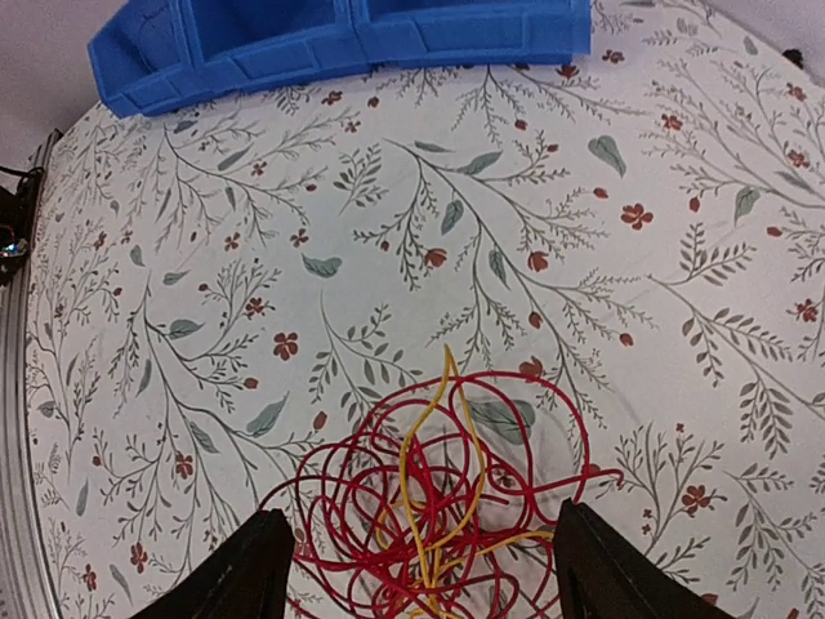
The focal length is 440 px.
The gripper tips — how far from the smooth blue plastic bin near column 313, row 29?

31.3cm

